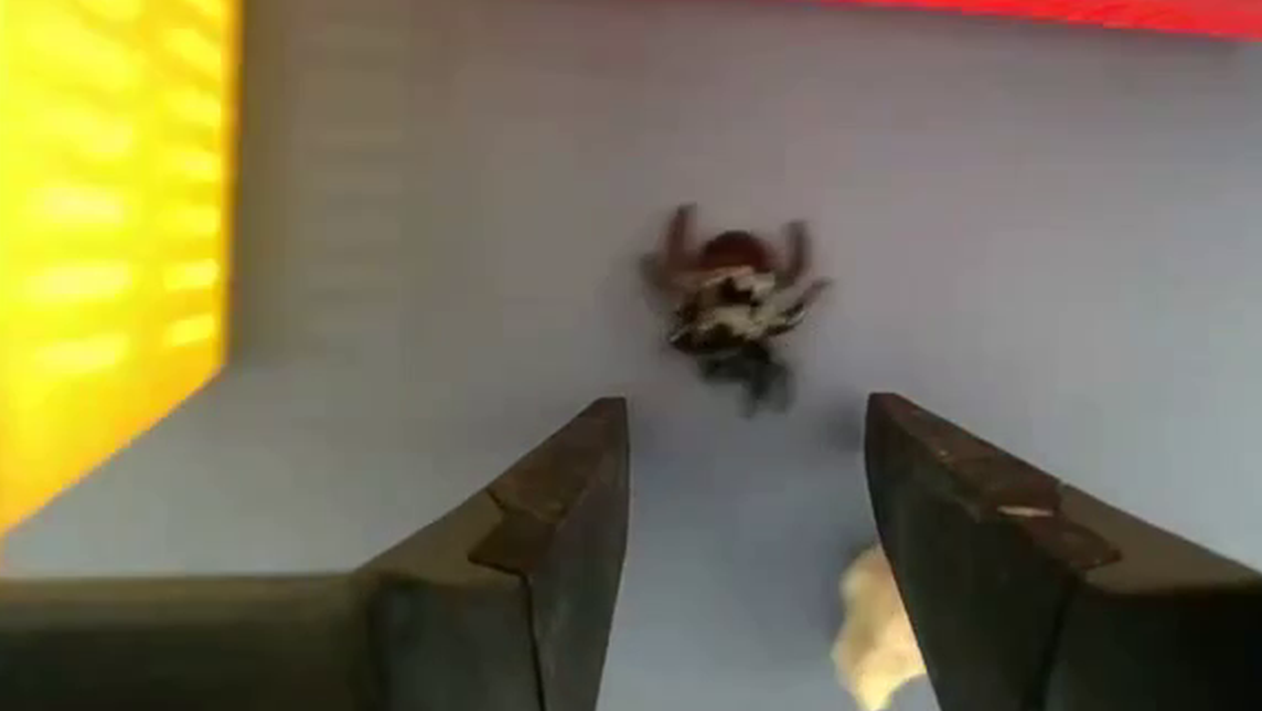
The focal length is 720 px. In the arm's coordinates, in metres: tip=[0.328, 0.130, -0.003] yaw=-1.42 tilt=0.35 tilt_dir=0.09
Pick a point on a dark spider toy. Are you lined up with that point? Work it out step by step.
Dark spider toy: at (731, 319)
Where the gripper would land: (742, 441)
Offset right in the image ~ -0.002 m
Offset up in the image ~ 0.019 m
Image right, in the arm's axes = (cos(yaw), sin(yaw)) = (cos(-1.42), sin(-1.42)) = (0.150, -0.989)
Image up, in the arm's axes = (-sin(yaw), cos(yaw)) = (0.989, 0.150)
Move = offset right * image right + offset up * image up = -0.002 * (0.150, -0.989) + 0.019 * (0.989, 0.150) = (0.018, 0.005) m
Target = tip + move = (0.328, 0.130) + (0.018, 0.005) = (0.346, 0.135) m
Distance to move = sqrt(0.018**2 + 0.005**2) = 0.019 m
Lined up (within 0.02 m)? 0.019 < 0.02, so yes
